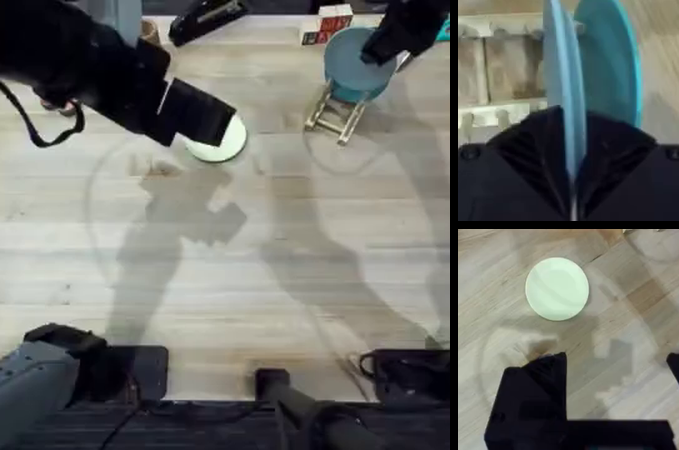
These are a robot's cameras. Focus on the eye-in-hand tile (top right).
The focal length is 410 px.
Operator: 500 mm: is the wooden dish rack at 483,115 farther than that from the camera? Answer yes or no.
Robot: no
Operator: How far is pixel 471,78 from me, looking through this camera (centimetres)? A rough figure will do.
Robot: Roughly 32 cm.
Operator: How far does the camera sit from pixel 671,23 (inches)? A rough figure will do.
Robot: About 13 in.
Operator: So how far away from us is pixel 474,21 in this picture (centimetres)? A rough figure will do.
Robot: Depth: 29 cm.
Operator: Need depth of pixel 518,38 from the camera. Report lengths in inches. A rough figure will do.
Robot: Roughly 12 in from the viewpoint.
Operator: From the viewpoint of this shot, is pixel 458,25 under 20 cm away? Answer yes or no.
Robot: no
